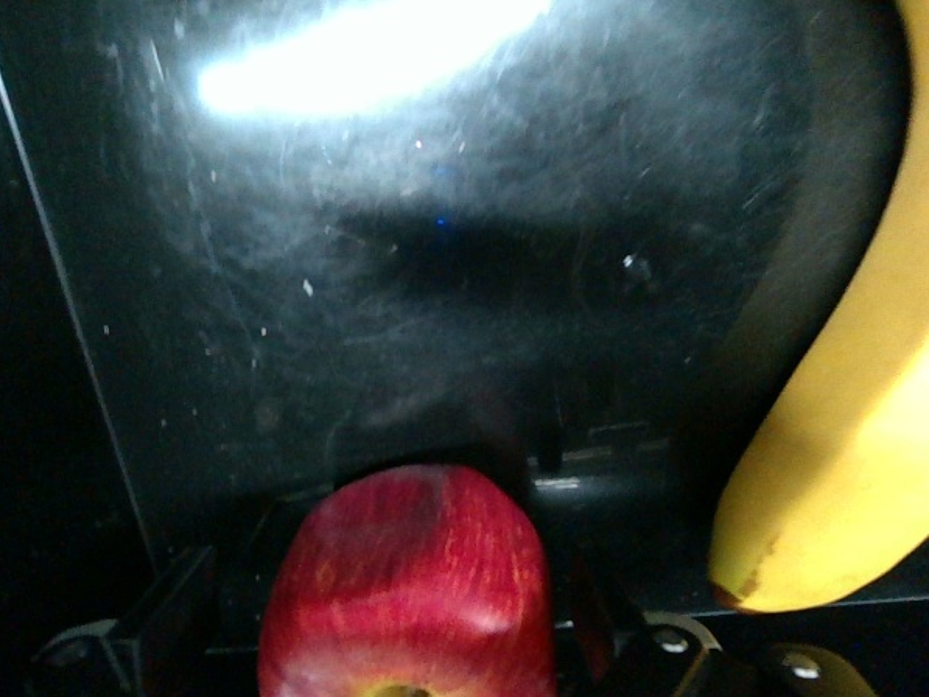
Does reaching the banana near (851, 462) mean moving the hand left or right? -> Right
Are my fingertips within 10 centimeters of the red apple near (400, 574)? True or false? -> True
